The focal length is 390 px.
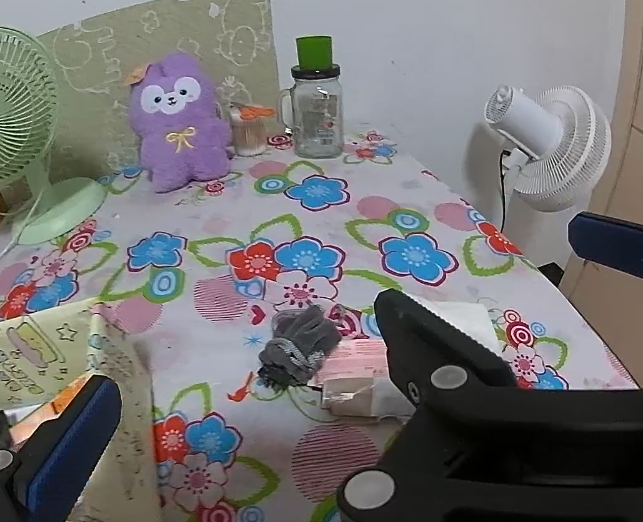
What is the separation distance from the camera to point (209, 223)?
451 mm

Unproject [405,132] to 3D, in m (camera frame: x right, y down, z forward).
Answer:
(0.181, -0.269, 0.769)

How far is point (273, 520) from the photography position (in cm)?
19.7

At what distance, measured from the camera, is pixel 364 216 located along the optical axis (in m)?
0.451

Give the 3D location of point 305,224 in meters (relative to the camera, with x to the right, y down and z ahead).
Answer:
(-0.018, -0.042, 0.440)

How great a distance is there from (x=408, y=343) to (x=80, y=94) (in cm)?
66.0

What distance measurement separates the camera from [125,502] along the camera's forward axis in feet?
0.469

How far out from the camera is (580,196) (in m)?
0.637

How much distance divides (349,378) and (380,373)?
0.080 feet

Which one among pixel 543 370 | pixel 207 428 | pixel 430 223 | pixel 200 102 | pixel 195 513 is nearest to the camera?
pixel 195 513

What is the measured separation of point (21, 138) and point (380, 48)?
2.012 ft

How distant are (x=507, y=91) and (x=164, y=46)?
0.628 meters

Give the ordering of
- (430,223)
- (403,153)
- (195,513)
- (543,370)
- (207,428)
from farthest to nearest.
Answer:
(403,153), (430,223), (543,370), (207,428), (195,513)

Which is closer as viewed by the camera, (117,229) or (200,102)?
(117,229)

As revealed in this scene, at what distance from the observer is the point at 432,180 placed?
52.0 cm

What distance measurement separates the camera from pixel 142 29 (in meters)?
0.485

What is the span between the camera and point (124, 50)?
49.5 cm

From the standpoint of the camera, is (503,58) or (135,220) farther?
(503,58)

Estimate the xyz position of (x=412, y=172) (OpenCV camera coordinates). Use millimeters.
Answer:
(134, -128, 540)

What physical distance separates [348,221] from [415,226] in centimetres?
7.7

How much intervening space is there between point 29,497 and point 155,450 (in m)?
0.209

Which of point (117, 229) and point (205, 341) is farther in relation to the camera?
point (117, 229)

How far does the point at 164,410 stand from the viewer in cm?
25.9
